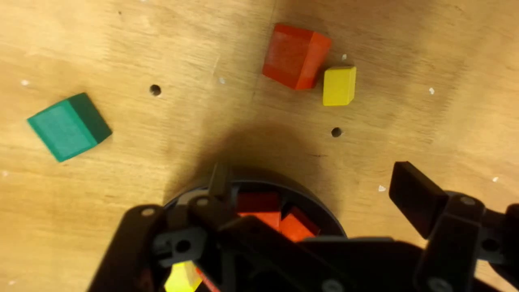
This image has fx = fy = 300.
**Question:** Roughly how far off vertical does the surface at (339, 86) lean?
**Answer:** 89°

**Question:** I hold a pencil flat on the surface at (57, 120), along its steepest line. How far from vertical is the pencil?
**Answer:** 88°

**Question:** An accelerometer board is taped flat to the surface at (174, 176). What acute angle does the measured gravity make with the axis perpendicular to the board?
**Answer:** 0°

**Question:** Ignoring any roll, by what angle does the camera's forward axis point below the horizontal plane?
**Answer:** 69°

